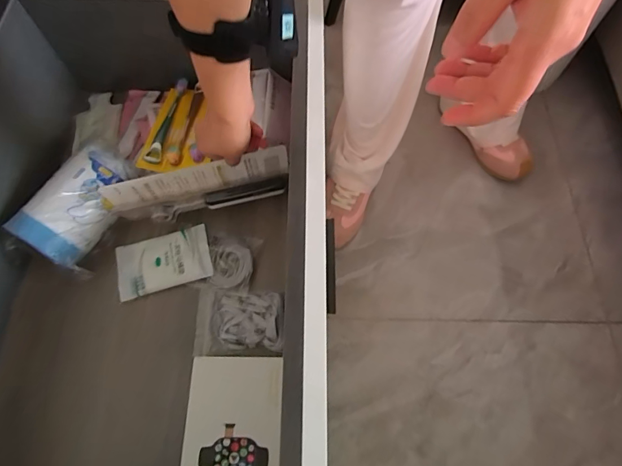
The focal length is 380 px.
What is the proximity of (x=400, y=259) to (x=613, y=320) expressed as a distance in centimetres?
34.5

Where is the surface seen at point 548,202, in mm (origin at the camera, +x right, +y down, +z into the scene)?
(435, -55, 689)

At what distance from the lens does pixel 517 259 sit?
651mm

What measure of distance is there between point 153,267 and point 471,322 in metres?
0.483

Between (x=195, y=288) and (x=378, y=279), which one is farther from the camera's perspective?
(x=378, y=279)

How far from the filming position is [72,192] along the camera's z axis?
1.482 feet

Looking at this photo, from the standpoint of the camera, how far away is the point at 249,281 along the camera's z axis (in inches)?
19.69

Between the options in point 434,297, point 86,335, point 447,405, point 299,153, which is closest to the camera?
point 299,153

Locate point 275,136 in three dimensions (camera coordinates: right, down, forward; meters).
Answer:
(-0.049, -0.133, 0.518)

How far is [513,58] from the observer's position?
0.200m

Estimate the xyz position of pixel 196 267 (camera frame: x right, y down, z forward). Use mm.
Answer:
(-154, 47, 505)

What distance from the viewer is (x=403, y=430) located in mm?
544

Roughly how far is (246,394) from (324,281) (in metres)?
0.200

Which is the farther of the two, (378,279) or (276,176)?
(378,279)

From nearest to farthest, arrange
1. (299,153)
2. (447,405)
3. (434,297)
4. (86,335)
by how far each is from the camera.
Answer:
(299,153) → (86,335) → (447,405) → (434,297)

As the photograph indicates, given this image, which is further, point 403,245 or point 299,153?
point 403,245

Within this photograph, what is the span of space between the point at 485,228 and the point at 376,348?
29.1 cm

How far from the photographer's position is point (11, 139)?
478 millimetres

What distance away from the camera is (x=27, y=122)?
0.505 m

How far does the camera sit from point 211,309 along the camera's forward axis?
0.488 m

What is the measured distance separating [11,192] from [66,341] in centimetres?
20.3

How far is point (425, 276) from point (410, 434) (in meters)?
0.241

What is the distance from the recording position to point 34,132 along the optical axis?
0.518 metres
